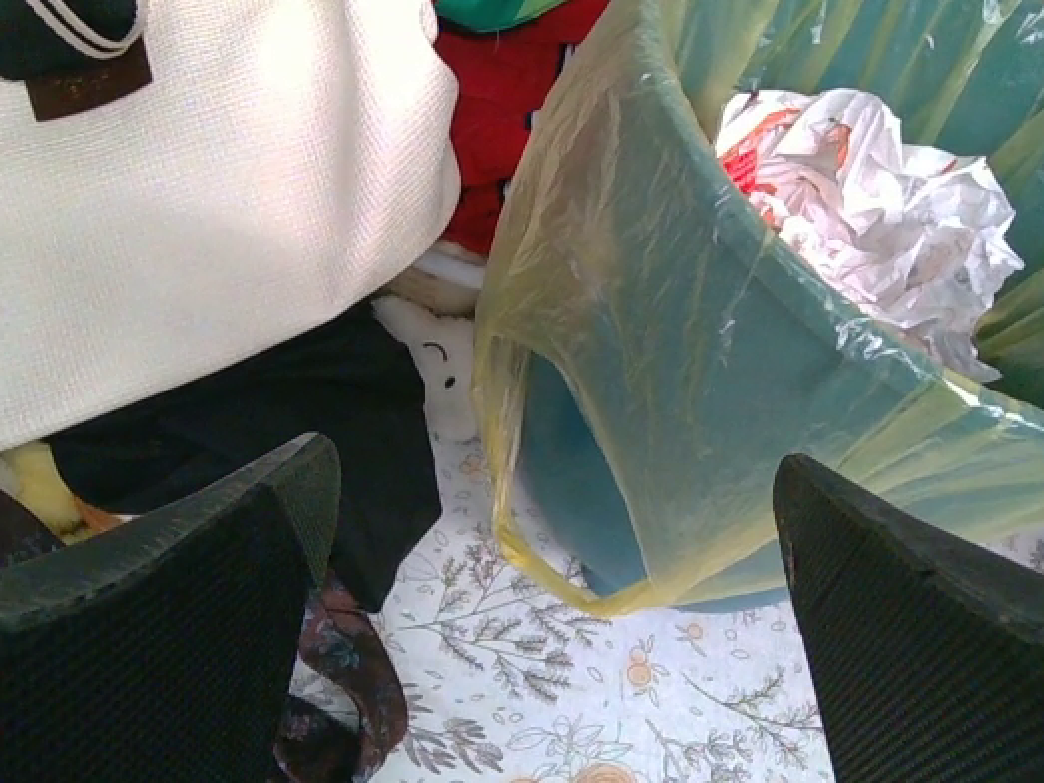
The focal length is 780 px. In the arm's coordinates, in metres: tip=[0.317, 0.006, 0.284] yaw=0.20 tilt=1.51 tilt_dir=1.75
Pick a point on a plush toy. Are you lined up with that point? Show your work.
Plush toy: at (440, 342)
Going straight down, the gripper lands at: (386, 709)
Offset right in the picture ~ 0.000 m
Offset up in the picture ~ 0.187 m
Picture right, in the arm's axes = (cos(yaw), sin(yaw)) = (cos(0.20), sin(0.20)) = (0.980, 0.199)
Picture up, in the arm's axes = (-sin(yaw), cos(yaw)) = (-0.199, 0.980)
Move = offset right * picture right + offset up * picture up = 0.000 * (0.980, 0.199) + 0.187 * (-0.199, 0.980) = (-0.037, 0.183) m
Goal = tip + move = (0.317, 0.006) + (-0.037, 0.183) = (0.280, 0.189) m
Distance to move = sqrt((-0.037)**2 + 0.183**2) = 0.187 m
Lined up (within 0.02 m)? 0.187 >= 0.02, so no
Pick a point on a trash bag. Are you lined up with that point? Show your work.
Trash bag: at (707, 358)
Going straight down, the gripper lands at: (386, 709)
Offset right in the picture ~ 0.053 m
Offset up in the picture ~ 0.058 m
Picture right, in the arm's axes = (cos(yaw), sin(yaw)) = (cos(0.20), sin(0.20)) = (0.980, 0.199)
Picture up, in the arm's axes = (-sin(yaw), cos(yaw)) = (-0.199, 0.980)
Move = offset right * picture right + offset up * picture up = 0.053 * (0.980, 0.199) + 0.058 * (-0.199, 0.980) = (0.040, 0.067) m
Goal = tip + move = (0.317, 0.006) + (0.040, 0.067) = (0.357, 0.073) m
Distance to move = sqrt(0.040**2 + 0.067**2) = 0.078 m
Lined up (within 0.02 m)? 0.078 >= 0.02, so no
